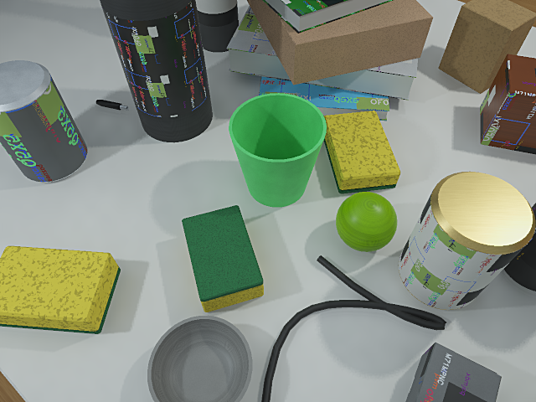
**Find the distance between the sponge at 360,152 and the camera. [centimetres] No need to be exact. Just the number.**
46

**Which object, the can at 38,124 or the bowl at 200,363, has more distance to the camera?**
can

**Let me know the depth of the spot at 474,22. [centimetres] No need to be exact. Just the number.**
51

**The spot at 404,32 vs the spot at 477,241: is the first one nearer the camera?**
No

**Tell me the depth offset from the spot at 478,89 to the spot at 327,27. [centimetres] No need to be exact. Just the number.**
-9

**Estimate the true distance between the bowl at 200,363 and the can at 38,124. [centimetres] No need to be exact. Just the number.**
27

